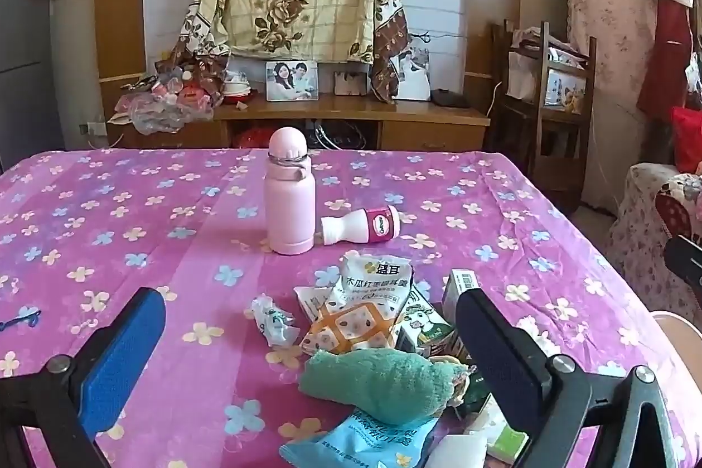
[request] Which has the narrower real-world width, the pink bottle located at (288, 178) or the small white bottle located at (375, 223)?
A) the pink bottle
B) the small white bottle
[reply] B
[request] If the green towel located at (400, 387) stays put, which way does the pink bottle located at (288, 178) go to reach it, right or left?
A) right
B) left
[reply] A
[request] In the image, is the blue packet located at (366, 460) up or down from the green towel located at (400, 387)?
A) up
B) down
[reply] B
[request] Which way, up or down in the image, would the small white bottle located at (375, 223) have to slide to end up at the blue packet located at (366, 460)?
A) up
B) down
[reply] B
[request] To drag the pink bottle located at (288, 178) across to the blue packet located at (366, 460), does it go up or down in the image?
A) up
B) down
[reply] B
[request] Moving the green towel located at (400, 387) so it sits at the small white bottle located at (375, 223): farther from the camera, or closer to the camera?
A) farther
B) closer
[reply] A
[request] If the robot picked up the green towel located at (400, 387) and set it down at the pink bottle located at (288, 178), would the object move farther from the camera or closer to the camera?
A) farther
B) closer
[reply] A
